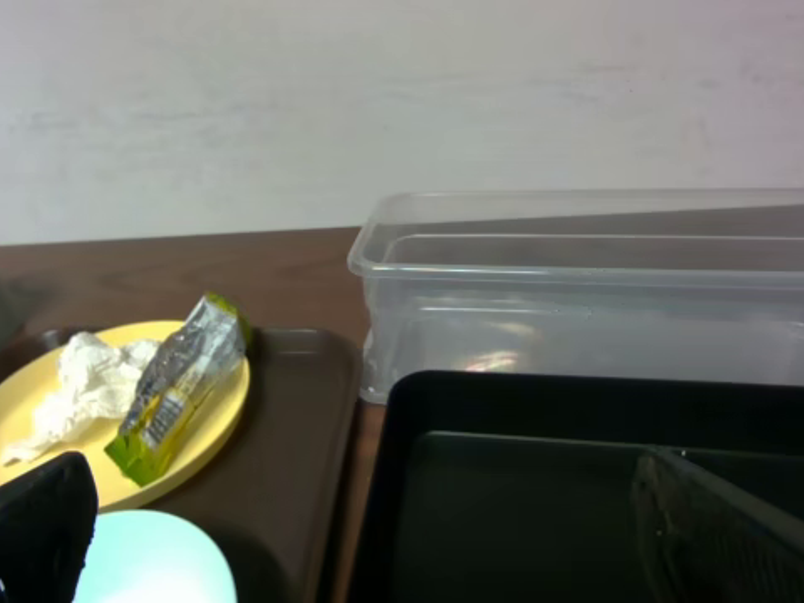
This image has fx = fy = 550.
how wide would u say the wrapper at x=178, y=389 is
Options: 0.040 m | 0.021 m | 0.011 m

0.040 m

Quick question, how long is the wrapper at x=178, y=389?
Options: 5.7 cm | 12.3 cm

12.3 cm

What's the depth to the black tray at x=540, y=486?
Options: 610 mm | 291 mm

291 mm

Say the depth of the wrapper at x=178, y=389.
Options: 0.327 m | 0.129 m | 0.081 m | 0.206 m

0.327 m

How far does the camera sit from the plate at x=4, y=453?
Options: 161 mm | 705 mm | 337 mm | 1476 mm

337 mm

